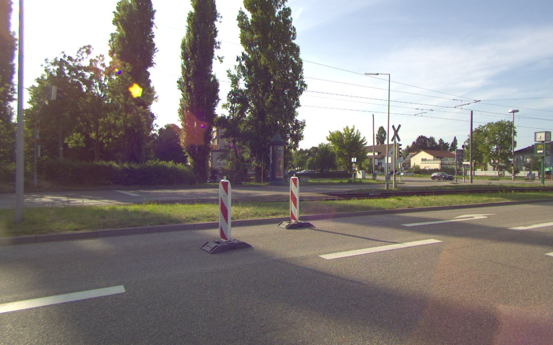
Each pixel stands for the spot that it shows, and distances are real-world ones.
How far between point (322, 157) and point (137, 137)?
33892 mm

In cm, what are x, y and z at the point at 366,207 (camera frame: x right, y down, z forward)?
(281, 106, 1035)

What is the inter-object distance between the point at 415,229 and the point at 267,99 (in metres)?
33.2

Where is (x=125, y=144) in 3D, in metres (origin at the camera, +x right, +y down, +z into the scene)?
(-18.94, -3.44, 40.20)

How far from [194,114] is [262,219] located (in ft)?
116

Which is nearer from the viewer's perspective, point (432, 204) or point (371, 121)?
point (432, 204)

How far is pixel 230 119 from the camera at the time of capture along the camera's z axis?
42.1 m

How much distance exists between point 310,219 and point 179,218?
10.5ft

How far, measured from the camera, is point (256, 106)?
42148 millimetres

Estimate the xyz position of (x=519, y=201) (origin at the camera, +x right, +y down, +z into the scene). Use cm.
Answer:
(1046, 118, 1450)

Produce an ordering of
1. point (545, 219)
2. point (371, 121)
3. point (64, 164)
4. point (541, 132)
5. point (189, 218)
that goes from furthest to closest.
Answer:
point (371, 121) > point (541, 132) > point (64, 164) > point (545, 219) > point (189, 218)

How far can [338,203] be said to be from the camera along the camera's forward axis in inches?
437

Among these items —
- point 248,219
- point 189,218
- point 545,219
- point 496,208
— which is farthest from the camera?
point 496,208

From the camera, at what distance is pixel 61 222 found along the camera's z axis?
22.2 feet

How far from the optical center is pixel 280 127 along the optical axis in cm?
3991

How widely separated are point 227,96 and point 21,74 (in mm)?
32363

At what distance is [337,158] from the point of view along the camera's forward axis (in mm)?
68423

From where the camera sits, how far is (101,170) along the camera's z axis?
987 inches

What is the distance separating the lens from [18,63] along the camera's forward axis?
22.7 ft

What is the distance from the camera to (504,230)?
307 inches

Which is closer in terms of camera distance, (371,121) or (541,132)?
(541,132)

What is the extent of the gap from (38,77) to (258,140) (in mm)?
21821

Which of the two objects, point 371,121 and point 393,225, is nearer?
point 393,225
